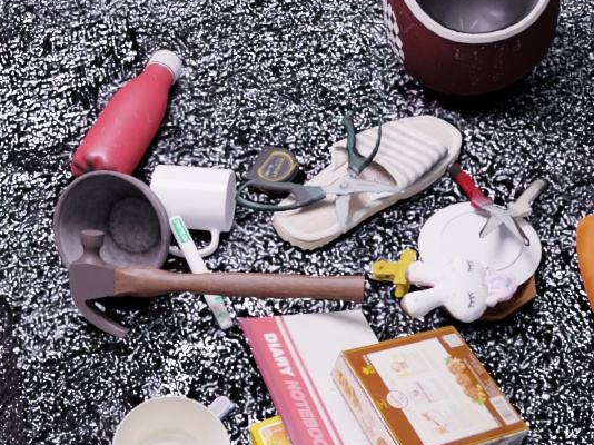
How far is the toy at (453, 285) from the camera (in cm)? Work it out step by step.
Opposite edges: (406, 273), (520, 283)
Actual size parallel to the image plane ≈ 12.3 cm
Size in pixels = √((520 - 406)² + (283 - 273)²) = 114 px
Focal length ≈ 1020 px
Distance from the camera = focal length · actual size / size in pixels = 1020 · 12.3 / 114 = 110.1 cm
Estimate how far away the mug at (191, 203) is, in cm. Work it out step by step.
Opposite edges: (202, 167), (202, 256)
Actual size parallel to the image plane ≈ 10.7 cm
Size in pixels = 256 - 167 = 89 px
Distance from the camera = focal length · actual size / size in pixels = 1020 · 10.7 / 89 = 122.6 cm
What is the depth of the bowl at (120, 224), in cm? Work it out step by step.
Opposite edges: (52, 221), (168, 221)
Actual size parallel to the image plane ≈ 13.4 cm
Size in pixels = 168 - 52 = 116 px
Distance from the camera = focal length · actual size / size in pixels = 1020 · 13.4 / 116 = 117.8 cm
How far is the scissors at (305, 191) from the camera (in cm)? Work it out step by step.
Opposite edges: (254, 210), (381, 124)
Actual size parallel to the image plane ≈ 18.3 cm
Size in pixels = √((381 - 254)² + (210 - 124)²) = 153 px
Distance from the camera = focal length · actual size / size in pixels = 1020 · 18.3 / 153 = 122.0 cm
